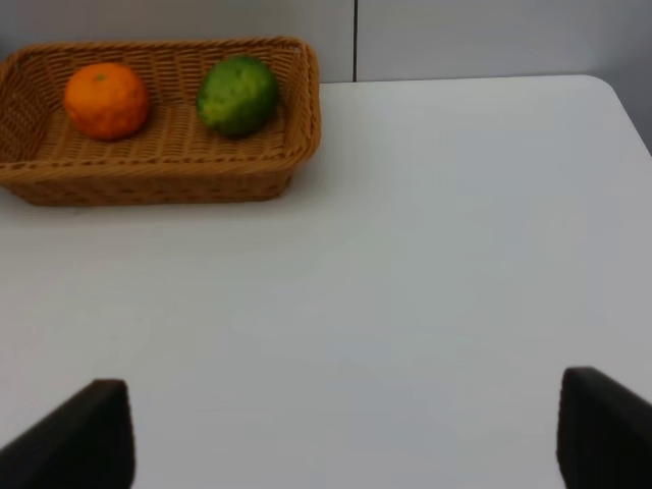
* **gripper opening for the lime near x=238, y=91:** 71 mm
